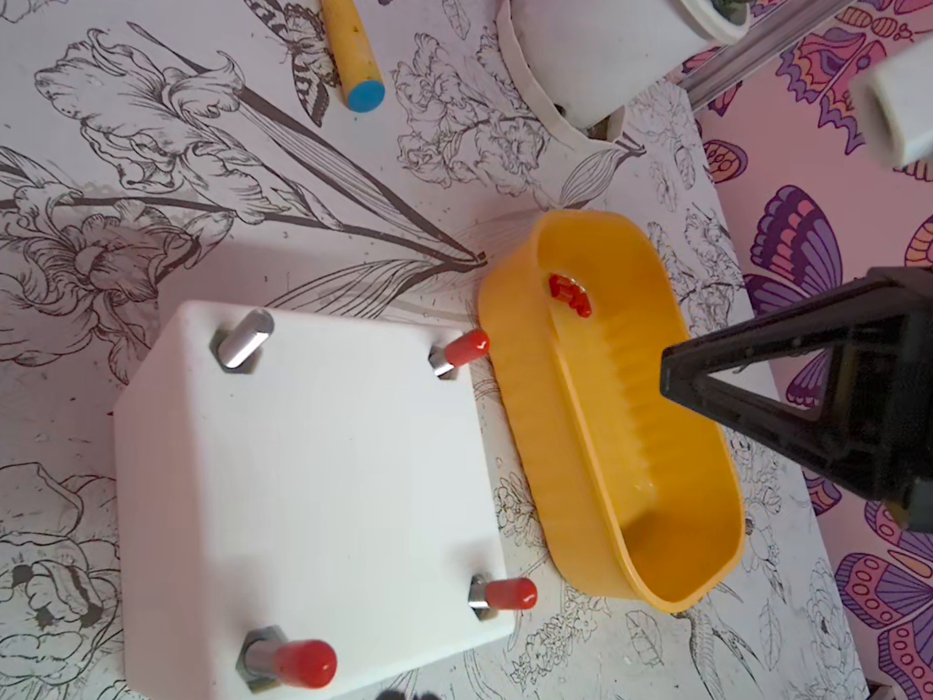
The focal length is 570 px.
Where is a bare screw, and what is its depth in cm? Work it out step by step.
Position in the image: (242, 338)
Edge pixels: (220, 363), (270, 314)
Apparent span = sqrt((270 - 220)^2 + (363 - 314)^2) = 70 px
True span: about 1.9 cm
Depth = focal length * true span / apparent span = 570 * 1.9 / 70 = 15.5 cm
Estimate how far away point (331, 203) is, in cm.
34.4
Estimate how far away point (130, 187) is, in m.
0.27
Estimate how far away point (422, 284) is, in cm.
37.2
